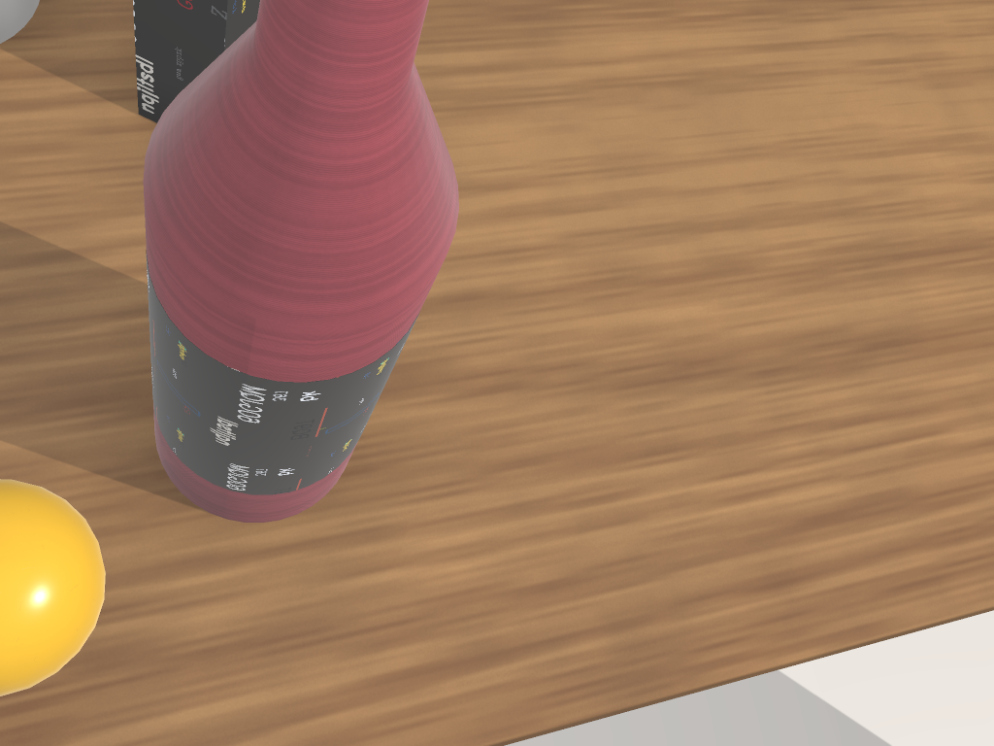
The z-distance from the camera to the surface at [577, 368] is 48.8 centimetres.
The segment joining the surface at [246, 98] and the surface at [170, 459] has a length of 20.6 centimetres.
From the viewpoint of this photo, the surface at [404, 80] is 22.5 centimetres away.
